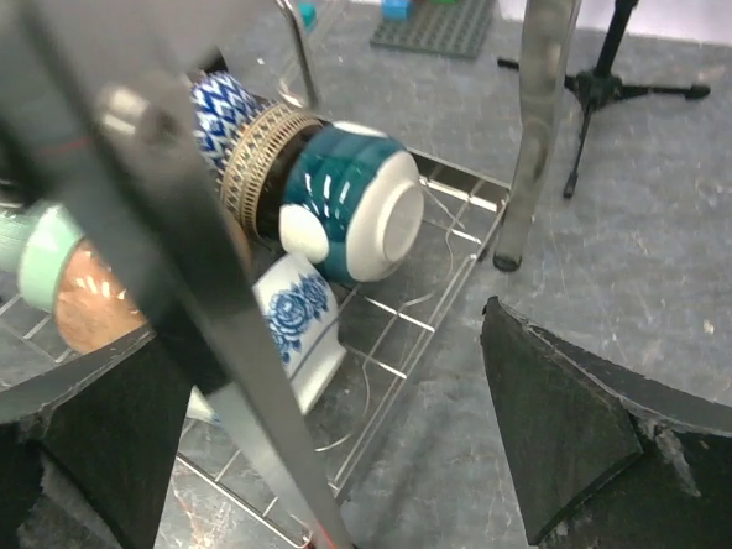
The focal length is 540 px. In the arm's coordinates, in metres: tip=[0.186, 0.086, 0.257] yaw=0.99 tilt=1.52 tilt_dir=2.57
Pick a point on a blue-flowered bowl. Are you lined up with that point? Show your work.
Blue-flowered bowl: pixel (299, 308)
Going straight down, the gripper lands at: (380, 502)
Error right in the picture ~ -0.038 m
Error up in the picture ~ 0.083 m
Picture right, in the arm's axes = (cos(yaw), sin(yaw)) = (cos(0.99), sin(0.99)) = (0.549, 0.836)
Picture up, in the arm's axes = (-sin(yaw), cos(yaw)) = (-0.836, 0.549)
Move = error right * picture right + error up * picture up = -0.038 * (0.549, 0.836) + 0.083 * (-0.836, 0.549) = (-0.090, 0.014) m
Goal = tip + move = (0.186, 0.086) + (-0.090, 0.014) = (0.096, 0.100) m
Length of the move = sqrt((-0.090)**2 + 0.014**2) = 0.091 m
Lined up (within 0.02 m)? 0.091 >= 0.02, so no
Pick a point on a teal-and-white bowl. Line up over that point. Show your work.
Teal-and-white bowl: pixel (355, 197)
Going straight down, the gripper lands at: (380, 502)
Error right in the picture ~ -0.003 m
Error up in the picture ~ 0.136 m
Picture right, in the arm's axes = (cos(yaw), sin(yaw)) = (cos(0.99), sin(0.99)) = (0.549, 0.836)
Picture up, in the arm's axes = (-sin(yaw), cos(yaw)) = (-0.836, 0.549)
Move = error right * picture right + error up * picture up = -0.003 * (0.549, 0.836) + 0.136 * (-0.836, 0.549) = (-0.115, 0.072) m
Goal = tip + move = (0.186, 0.086) + (-0.115, 0.072) = (0.071, 0.158) m
Length of the move = sqrt((-0.115)**2 + 0.072**2) = 0.136 m
Already lined up (within 0.02 m)? 0.136 >= 0.02, so no
